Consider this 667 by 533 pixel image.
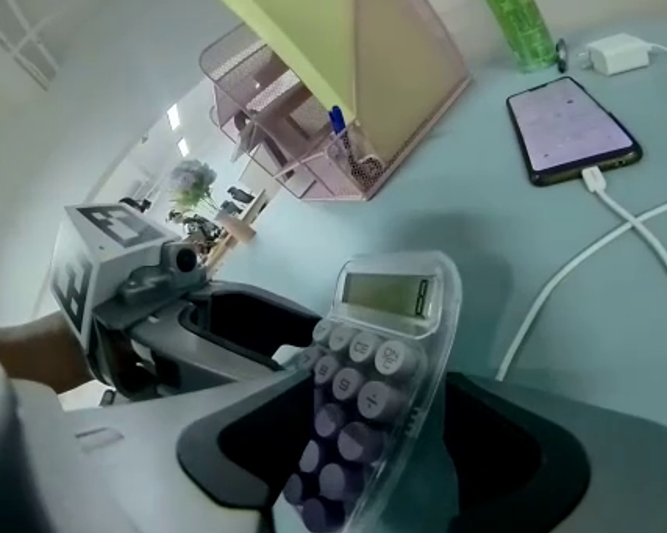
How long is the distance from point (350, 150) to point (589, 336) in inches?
10.73

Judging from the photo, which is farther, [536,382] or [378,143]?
[378,143]

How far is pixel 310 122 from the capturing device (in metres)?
0.300

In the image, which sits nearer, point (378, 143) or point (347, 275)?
point (347, 275)

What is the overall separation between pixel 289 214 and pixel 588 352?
0.567 m

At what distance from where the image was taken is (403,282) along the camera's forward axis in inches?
4.38

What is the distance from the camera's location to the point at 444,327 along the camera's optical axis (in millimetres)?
92

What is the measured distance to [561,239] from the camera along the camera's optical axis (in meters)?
0.086

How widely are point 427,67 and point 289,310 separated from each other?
1.207 feet

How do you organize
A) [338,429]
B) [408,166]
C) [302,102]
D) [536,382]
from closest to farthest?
[536,382], [338,429], [408,166], [302,102]

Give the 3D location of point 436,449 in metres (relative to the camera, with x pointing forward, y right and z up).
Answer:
(0.084, 0.043, -0.083)

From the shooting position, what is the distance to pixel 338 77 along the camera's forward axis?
0.228 metres

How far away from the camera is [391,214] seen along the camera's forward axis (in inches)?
8.84

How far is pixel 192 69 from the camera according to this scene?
83.70 inches

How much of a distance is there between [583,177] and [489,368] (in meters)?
0.126

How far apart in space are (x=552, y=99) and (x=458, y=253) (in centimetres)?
18.1

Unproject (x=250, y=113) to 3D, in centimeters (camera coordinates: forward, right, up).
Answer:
(27.5, -11.5, 19.7)

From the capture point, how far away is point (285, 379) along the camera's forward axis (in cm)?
8.0

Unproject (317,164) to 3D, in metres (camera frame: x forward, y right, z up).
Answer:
(0.292, -0.023, 0.131)

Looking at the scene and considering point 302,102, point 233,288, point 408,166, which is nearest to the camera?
point 233,288

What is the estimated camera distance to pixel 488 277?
4.40 inches

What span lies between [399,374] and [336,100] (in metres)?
0.288

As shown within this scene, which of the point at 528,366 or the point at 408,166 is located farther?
the point at 408,166
